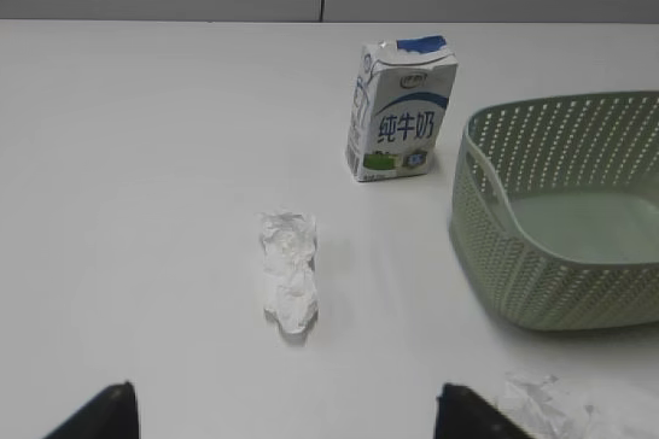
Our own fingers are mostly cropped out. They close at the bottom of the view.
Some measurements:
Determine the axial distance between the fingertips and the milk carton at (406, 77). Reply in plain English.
The forward offset of the milk carton at (406, 77) from the gripper's fingertips along the tool axis is 350 millimetres.
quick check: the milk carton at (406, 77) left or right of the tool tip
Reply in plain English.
With the gripper as reference, the milk carton at (406, 77) sits to the right.
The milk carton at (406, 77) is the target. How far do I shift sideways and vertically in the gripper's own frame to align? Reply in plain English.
The alignment correction needed for the milk carton at (406, 77) in the end effector's frame is 91 millimetres right and 48 millimetres up.
